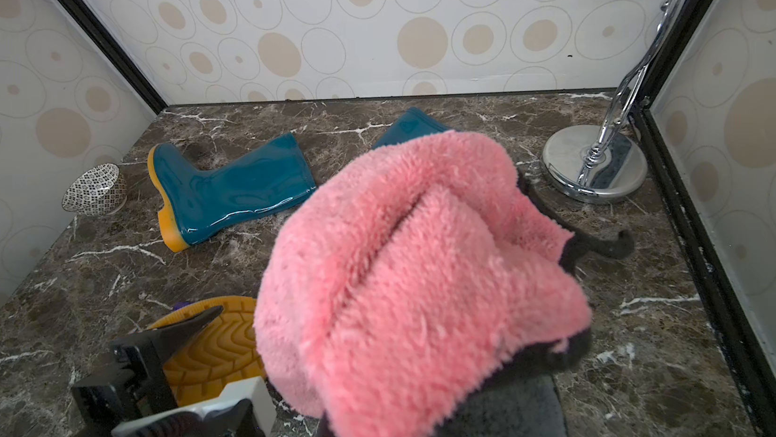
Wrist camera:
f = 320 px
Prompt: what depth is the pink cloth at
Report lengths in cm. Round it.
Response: Around 6 cm.

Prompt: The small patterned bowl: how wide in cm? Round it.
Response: Around 13 cm.

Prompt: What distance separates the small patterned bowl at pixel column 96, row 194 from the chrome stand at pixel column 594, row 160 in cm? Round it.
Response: Around 92 cm.

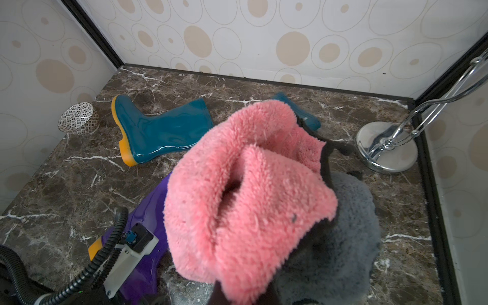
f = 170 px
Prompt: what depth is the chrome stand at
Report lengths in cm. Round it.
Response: Around 45 cm.

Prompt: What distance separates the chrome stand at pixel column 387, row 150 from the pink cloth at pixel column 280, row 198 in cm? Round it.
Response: Around 53 cm.

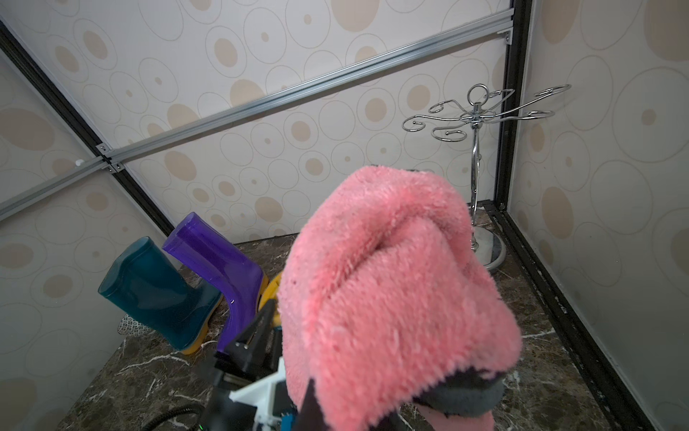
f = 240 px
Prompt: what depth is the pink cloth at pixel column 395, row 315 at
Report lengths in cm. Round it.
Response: Around 6 cm.

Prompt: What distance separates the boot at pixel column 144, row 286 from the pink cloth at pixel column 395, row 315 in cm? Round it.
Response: Around 67 cm.

